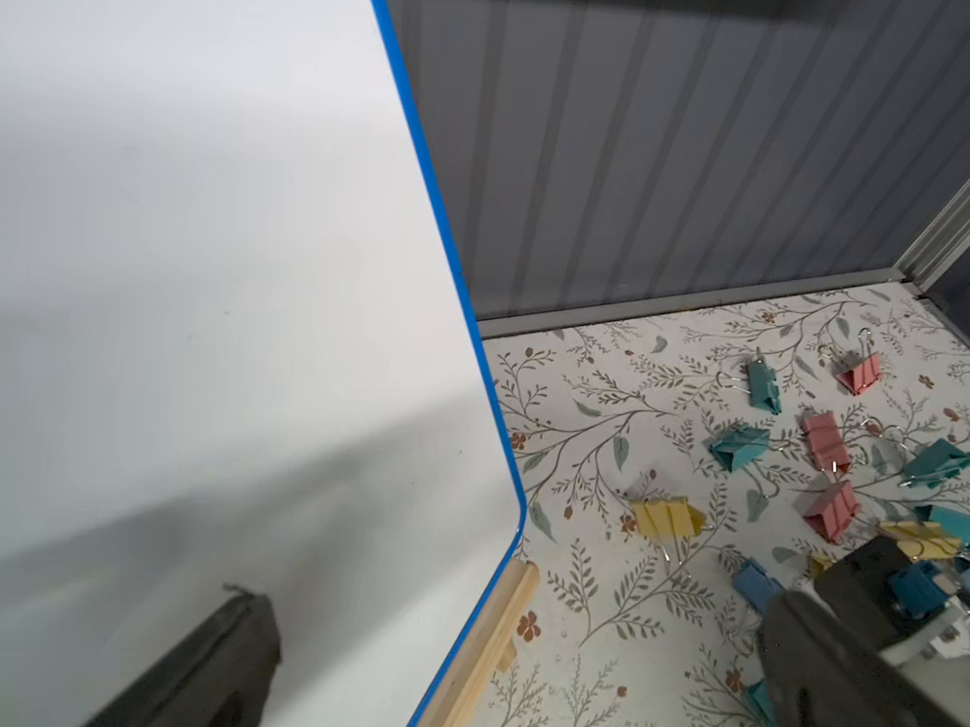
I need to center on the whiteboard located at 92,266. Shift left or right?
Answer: left
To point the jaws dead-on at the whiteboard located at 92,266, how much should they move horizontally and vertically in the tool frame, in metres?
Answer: left by 0.089 and up by 0.049
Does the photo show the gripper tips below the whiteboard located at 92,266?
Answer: yes
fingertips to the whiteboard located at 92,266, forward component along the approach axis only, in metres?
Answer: 0.041
